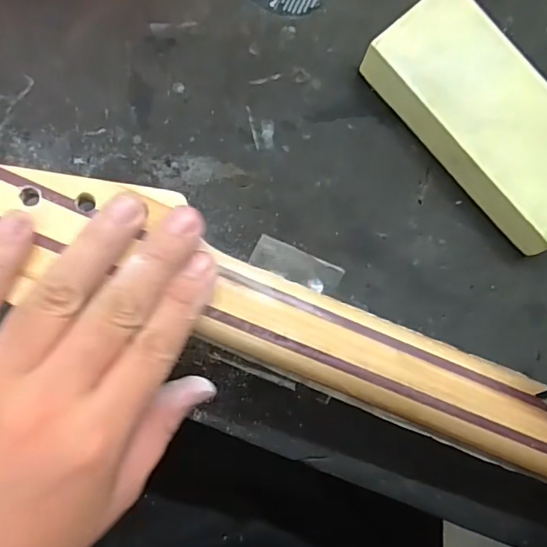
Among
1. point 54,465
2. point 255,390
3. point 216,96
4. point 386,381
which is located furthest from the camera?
point 216,96

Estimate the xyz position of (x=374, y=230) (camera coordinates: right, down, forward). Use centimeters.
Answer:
(6.7, -2.8, 33.8)

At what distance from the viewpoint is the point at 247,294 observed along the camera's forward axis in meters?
0.244

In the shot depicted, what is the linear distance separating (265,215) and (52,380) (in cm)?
18.4

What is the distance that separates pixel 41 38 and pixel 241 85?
0.441 ft

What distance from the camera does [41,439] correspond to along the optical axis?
18.0 cm

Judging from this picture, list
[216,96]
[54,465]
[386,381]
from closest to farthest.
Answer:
[54,465], [386,381], [216,96]

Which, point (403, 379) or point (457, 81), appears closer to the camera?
point (403, 379)

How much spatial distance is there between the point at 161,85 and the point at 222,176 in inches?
2.93

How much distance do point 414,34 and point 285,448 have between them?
0.273 meters

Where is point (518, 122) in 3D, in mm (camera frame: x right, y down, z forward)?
(152, -93, 325)

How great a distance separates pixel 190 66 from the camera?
349mm

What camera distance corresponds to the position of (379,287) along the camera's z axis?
13.06 inches

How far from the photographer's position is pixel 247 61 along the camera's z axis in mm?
354

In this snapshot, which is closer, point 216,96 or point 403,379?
point 403,379

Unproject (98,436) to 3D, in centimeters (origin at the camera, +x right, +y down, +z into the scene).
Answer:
(-6.9, 6.4, 18.8)

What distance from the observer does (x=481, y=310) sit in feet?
1.100

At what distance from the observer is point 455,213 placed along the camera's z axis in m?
0.345

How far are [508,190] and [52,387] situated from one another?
285 mm

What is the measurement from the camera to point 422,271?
0.336 metres

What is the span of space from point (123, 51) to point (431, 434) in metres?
0.310

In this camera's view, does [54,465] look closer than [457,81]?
Yes

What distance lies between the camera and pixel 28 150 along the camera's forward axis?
326 mm
